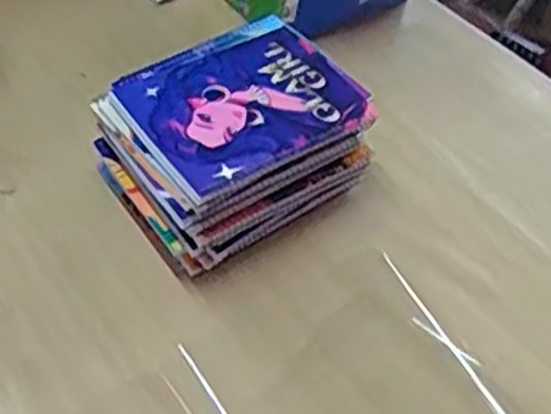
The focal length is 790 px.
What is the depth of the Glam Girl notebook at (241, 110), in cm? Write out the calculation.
Edges: (146, 150), (333, 61)
True size ≈ 18.5 cm
Size in the image = sqrt((333 - 146)^2 + (150 - 61)^2) = 207 px
Depth = focal length * true size / size in the image = 790 * 18.5 / 207 = 70.6 cm
